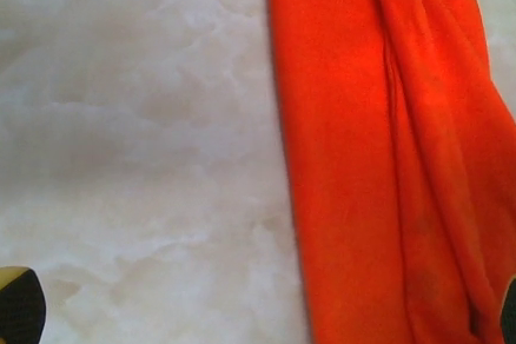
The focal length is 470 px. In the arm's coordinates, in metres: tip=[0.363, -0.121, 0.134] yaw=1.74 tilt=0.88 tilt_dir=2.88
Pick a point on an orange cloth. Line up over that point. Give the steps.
Orange cloth: at (410, 177)
Spot straight below the gripper: (142, 286)
Error right in the picture ≈ 0.139 m
Error up in the picture ≈ 0.058 m
Picture right, in the arm's axes = (cos(yaw), sin(yaw)) = (cos(1.74), sin(1.74)) = (-0.168, 0.986)
Picture up, in the arm's axes = (-sin(yaw), cos(yaw)) = (-0.986, -0.168)
Move = error right × picture right + error up × picture up = 0.139 × (-0.168, 0.986) + 0.058 × (-0.986, -0.168) = (-0.081, 0.127) m
Goal = tip + move = (0.363, -0.121) + (-0.081, 0.127) = (0.282, 0.006) m
Distance to move = √((-0.081)² + 0.127²) = 0.151 m
Lined up before moving (within 0.02 m)? 0.151 ≥ 0.02, so no
